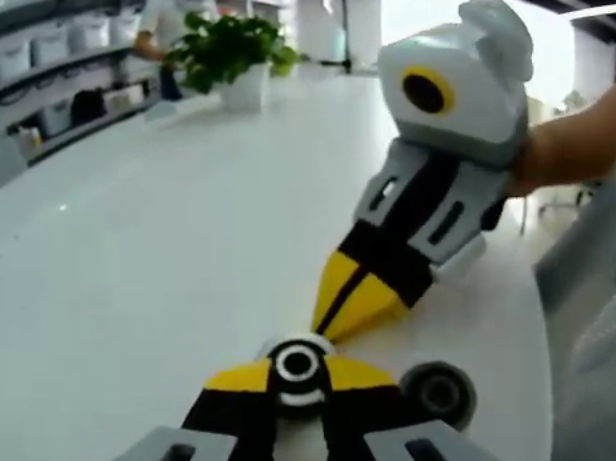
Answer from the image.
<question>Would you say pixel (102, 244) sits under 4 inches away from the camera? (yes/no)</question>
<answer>no</answer>
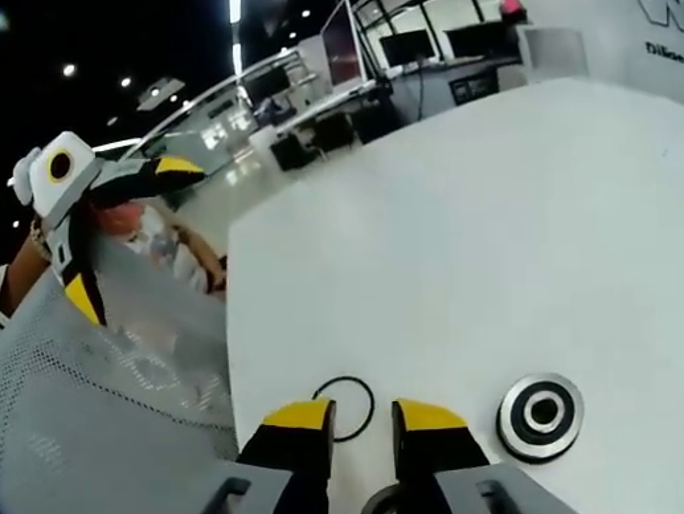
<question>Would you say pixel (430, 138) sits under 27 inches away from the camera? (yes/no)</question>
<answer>yes</answer>
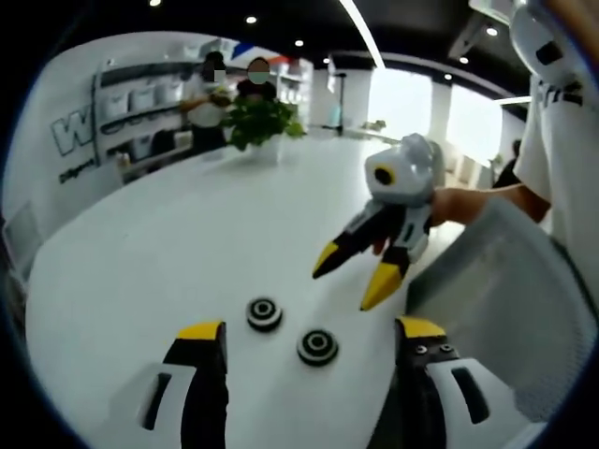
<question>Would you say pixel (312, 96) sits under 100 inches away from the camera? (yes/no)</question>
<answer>no</answer>
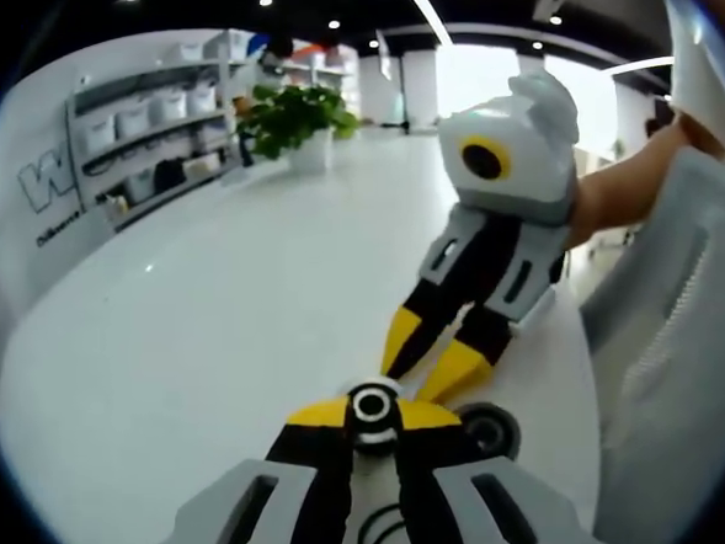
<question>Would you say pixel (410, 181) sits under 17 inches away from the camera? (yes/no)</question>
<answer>no</answer>
